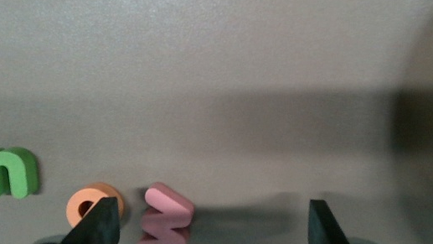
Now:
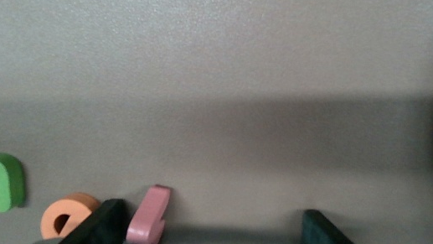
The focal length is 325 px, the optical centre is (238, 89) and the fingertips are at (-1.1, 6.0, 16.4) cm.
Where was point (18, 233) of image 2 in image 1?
[34, 217]
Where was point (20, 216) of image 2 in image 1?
[35, 202]
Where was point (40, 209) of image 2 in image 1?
[53, 195]
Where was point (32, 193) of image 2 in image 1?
[45, 181]
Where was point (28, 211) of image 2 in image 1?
[43, 198]
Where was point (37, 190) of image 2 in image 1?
[50, 179]
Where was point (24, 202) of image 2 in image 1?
[39, 190]
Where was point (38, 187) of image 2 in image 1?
[51, 176]
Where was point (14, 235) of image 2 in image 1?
[31, 219]
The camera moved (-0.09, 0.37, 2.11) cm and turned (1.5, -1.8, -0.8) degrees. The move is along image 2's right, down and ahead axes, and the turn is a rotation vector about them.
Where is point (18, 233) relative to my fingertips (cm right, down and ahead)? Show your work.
Same point in image 1: (34, 217)
Lens distortion: small
Without the rotation = (34, 217) rotated by (-1.5, 1.8, 0.8) degrees = (44, 222)
Disparity in x = 44 - 18 = 26 px
Pixels from centre = 44 - 238 = -194 px
Depth = (focal length * move right - pixels from centre * move ahead) / disparity = (325 * (-0.09) - (-194) * 2.11) / 26 = (-29.25 - (-409.34)) / 26 = 380.09 / 26 = 14.6 cm
Right of the camera ≈ -10.0 cm
Down from the camera ≈ 6.6 cm
From the fingertips = (right, down, depth) - fingertips = (-10.0, 6.6, 14.6) - (-1.1, 6.0, 16.4) = (-8.9, 0.6, -1.8) cm
Is that point where the fingertips would close? no
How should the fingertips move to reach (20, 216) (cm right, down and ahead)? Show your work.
Same point in image 1: (35, 202)
Lens distortion: small
Without the rotation = (35, 202) rotated by (-1.5, 1.8, 0.8) degrees = (46, 207)
Disparity in x = 46 - 20 = 26 px
Pixels from centre = 46 - 238 = -192 px
Depth = (focal length * move right - pixels from centre * move ahead) / disparity = (325 * (-0.09) - (-192) * 2.11) / 26 = (-29.25 - (-405.12)) / 26 = 375.87 / 26 = 14.5 cm
Right of the camera ≈ -9.8 cm
Down from the camera ≈ 5.8 cm
From the fingertips = (right, down, depth) - fingertips = (-9.8, 5.8, 14.5) - (-1.1, 6.0, 16.4) = (-8.7, -0.2, -1.9) cm
Is that point where the fingertips would close? no
